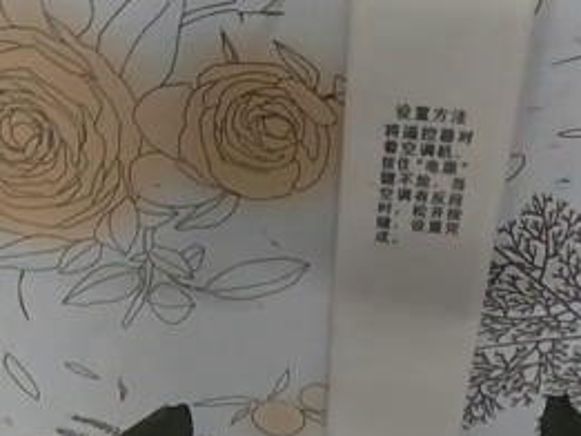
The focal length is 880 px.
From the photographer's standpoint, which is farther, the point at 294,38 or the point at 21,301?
the point at 21,301

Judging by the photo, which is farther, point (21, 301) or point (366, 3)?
point (21, 301)

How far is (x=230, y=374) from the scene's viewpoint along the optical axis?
0.605 ft

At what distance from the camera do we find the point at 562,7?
14.1cm

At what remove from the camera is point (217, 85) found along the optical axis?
154 millimetres

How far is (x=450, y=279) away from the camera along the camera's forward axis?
0.549 feet

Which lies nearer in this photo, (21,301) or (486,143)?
(486,143)

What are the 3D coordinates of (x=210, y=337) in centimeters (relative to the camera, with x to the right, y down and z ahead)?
(-1.6, 2.5, 18.0)

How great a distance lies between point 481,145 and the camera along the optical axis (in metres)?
0.153

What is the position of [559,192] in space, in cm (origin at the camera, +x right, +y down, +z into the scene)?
(4.9, -0.5, 15.6)

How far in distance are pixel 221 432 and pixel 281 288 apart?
0.042 m

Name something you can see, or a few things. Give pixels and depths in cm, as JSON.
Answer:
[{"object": "narrow white printed strip", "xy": [417, 214], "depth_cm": 16.1}]

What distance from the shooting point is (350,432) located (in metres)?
0.189

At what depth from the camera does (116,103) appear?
6.20 inches

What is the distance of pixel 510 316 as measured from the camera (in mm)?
170

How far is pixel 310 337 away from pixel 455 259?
0.034 m

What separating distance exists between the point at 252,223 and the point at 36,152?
4.0 cm

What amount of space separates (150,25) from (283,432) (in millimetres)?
91
